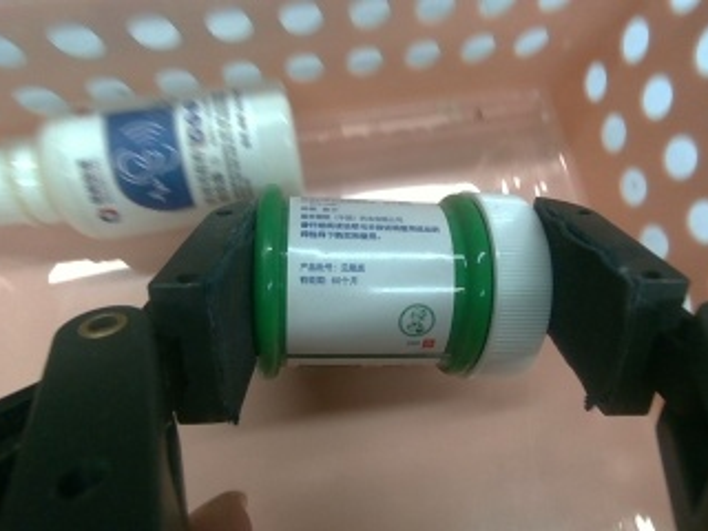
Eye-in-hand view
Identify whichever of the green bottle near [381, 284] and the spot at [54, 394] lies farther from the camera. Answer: the green bottle near [381, 284]
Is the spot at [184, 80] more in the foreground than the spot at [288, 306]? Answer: no
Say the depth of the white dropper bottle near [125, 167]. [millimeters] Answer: 97 millimetres
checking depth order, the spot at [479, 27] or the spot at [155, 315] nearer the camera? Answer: the spot at [155, 315]
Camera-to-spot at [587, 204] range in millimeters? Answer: 134 millimetres
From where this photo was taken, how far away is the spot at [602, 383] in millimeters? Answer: 78 millimetres
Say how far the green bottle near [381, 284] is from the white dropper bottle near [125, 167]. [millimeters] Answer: 57 millimetres
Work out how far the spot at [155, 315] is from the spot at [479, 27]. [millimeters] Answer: 98 millimetres
